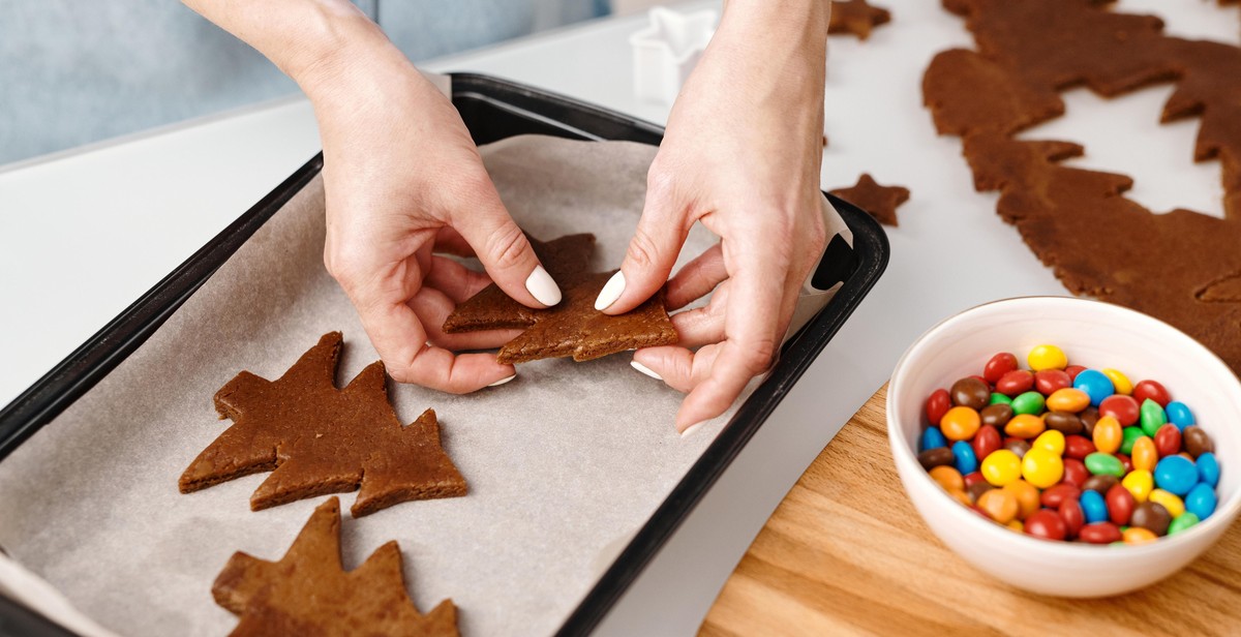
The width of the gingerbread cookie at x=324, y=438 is 85 mm.
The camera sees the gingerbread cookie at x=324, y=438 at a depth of 480 mm.
